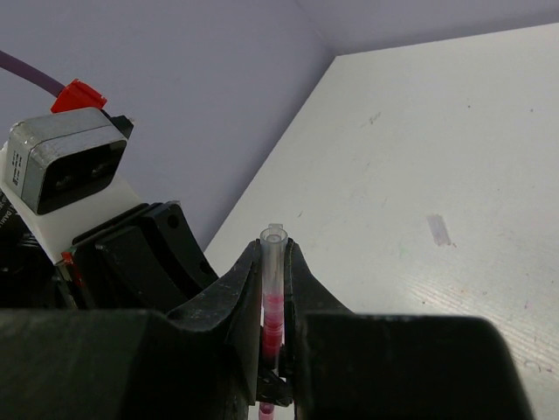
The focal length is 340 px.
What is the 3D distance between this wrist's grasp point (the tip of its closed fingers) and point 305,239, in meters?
0.425

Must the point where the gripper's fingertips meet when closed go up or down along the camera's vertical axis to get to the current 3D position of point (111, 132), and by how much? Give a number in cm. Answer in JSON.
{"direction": "up", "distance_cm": 5.4}

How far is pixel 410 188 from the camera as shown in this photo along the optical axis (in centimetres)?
47.9

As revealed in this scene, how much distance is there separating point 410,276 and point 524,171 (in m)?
0.175

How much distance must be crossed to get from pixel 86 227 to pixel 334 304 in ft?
0.495

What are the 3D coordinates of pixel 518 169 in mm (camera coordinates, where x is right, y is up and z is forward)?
(267, 45, 391)

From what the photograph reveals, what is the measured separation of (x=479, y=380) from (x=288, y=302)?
0.195 ft

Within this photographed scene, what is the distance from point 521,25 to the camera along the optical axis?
496mm

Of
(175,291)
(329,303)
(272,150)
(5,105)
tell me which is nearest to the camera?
(329,303)

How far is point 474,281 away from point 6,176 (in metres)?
0.399

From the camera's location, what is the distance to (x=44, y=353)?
32 millimetres

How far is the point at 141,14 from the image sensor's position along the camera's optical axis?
617mm

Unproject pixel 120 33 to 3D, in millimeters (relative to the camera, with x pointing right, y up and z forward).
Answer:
(-298, 312, 608)

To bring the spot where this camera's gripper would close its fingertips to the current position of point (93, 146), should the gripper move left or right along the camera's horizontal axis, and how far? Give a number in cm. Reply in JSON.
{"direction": "left", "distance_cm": 8.1}

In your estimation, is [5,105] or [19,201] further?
[5,105]

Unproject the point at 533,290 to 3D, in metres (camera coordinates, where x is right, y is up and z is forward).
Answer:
(0.235, -0.079, 0.323)

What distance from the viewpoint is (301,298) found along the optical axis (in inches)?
3.42

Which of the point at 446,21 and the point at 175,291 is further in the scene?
the point at 446,21

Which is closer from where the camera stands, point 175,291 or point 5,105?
point 175,291

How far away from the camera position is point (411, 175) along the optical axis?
1.607ft

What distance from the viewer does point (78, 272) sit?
0.161 m

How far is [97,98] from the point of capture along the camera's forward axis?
181 millimetres

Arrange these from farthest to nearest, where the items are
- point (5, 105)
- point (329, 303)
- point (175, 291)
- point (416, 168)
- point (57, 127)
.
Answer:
1. point (5, 105)
2. point (416, 168)
3. point (175, 291)
4. point (57, 127)
5. point (329, 303)

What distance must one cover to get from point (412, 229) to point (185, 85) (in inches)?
20.41

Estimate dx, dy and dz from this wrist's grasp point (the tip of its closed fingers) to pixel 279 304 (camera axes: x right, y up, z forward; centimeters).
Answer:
(0.2, -2.5, 0.3)

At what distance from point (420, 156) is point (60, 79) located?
0.602 metres

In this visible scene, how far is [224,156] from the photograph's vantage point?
767 mm
